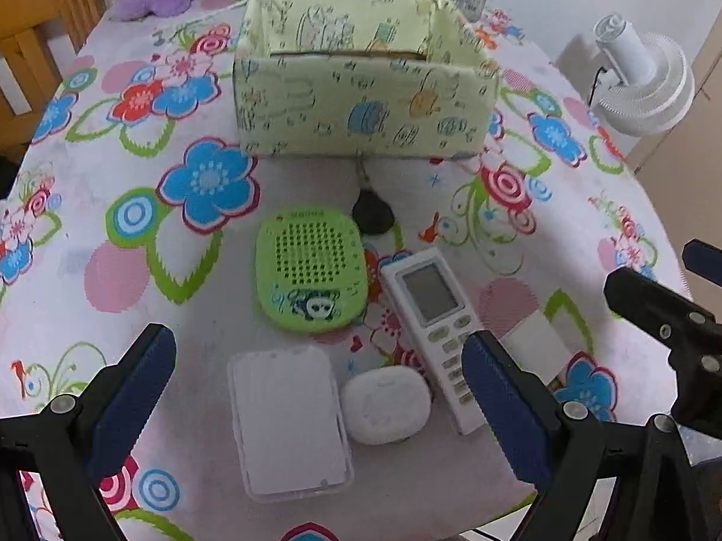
Poking the white remote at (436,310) so it drifts toward the green square speaker: left or right side, as the camera sees it?
=> Right.
If the picture were mirrored horizontally, on which side of the white remote would the green square speaker show up, left or right?
=> Right.
